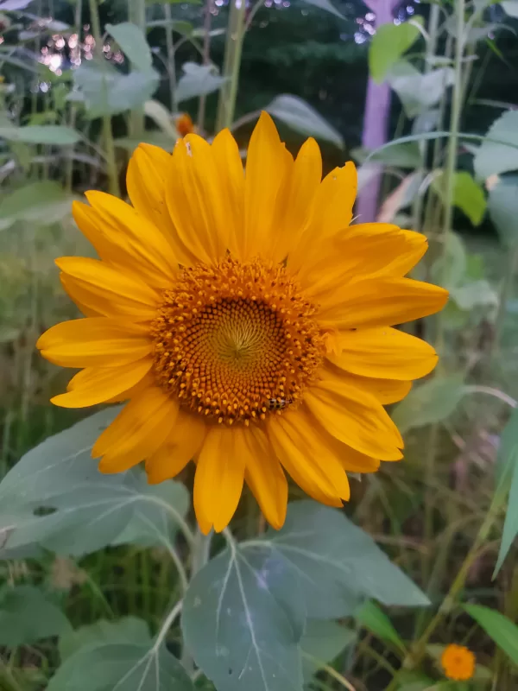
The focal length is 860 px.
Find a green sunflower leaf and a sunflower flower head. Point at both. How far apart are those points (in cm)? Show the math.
Green sunflower leaf: at (333, 562), depth ~ 32.9 cm
Sunflower flower head: at (242, 324), depth ~ 27.6 cm
Gap across the image ~ 9.6 cm
Depth gap = 32.9 - 27.6 = 5.3 cm
Straight-line distance = sqrt(gap across the image**2 + depth gap**2) = sqrt(9.6**2 + 5.3**2) = 11.0 cm
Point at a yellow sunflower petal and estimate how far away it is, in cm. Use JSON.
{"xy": [262, 188], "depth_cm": 25.6}
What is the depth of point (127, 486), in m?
0.324
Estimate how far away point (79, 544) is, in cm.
30.2
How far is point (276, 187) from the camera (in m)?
0.257
